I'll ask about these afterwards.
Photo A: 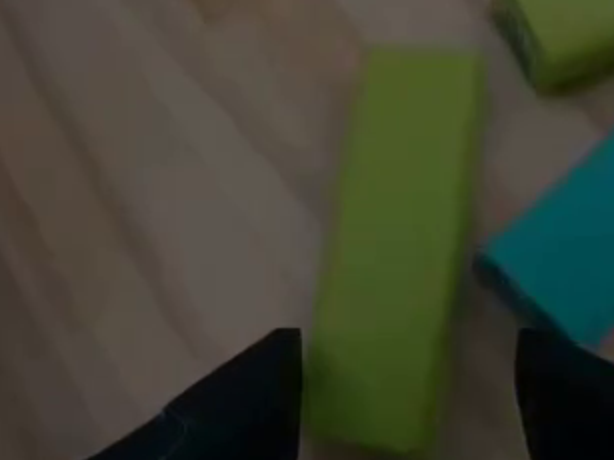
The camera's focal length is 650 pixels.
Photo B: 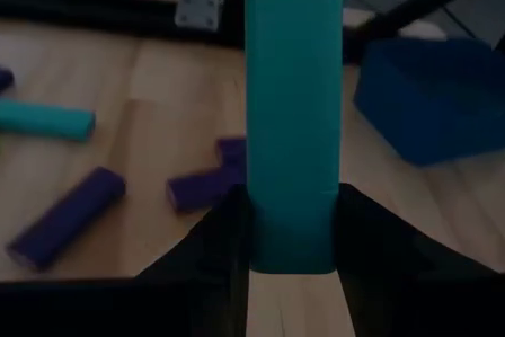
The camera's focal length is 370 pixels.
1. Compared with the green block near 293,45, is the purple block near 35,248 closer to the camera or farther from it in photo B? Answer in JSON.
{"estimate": "farther"}
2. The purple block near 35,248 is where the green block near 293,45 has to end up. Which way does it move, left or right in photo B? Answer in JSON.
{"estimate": "left"}
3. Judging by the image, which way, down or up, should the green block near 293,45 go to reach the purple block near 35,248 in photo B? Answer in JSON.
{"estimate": "down"}
